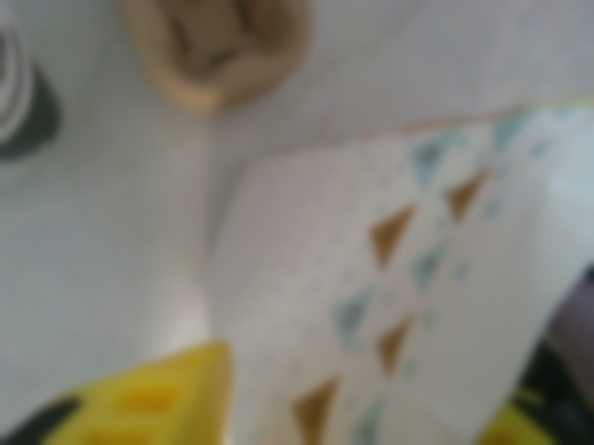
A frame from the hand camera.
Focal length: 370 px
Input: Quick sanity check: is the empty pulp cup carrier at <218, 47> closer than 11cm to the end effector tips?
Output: No.
